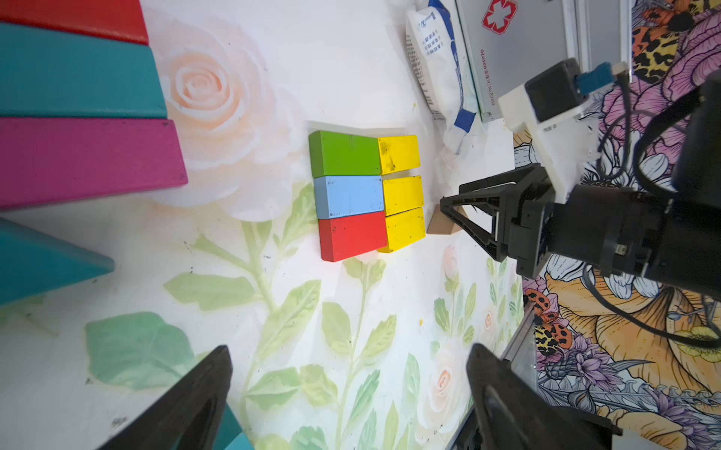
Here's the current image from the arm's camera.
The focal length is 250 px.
Prompt: Edge to edge, how wide is the red block at (354, 235)?
Response: 3 cm.

Prompt: Give me the width of the light blue block at (346, 195), please.
Response: 3 cm.

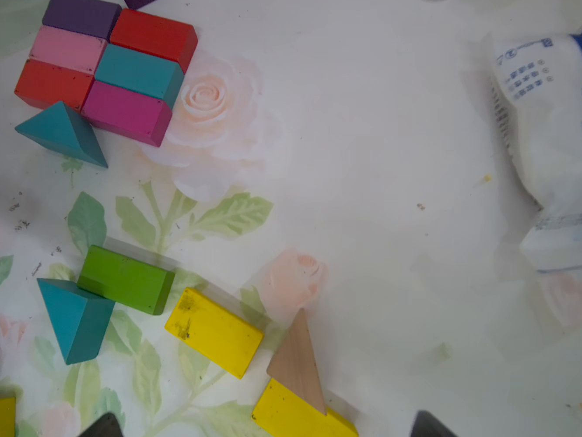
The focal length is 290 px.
Prompt: Edge to edge, how wide is the yellow block at (221, 335)?
Response: 3 cm.

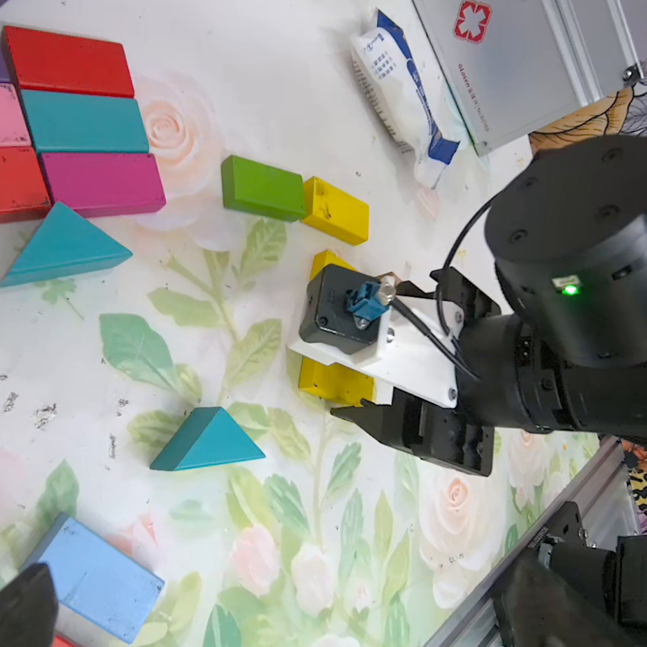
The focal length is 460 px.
Prompt: Edge to edge, how wide is the magenta rectangle at (103, 184)?
Response: 3 cm.

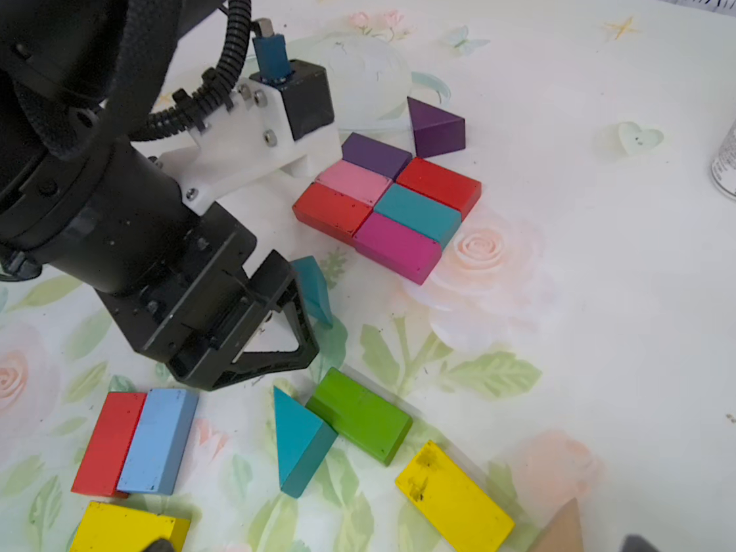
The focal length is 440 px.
Prompt: Edge to edge, how wide is the yellow rectangle at (435, 485)?
Response: 3 cm.

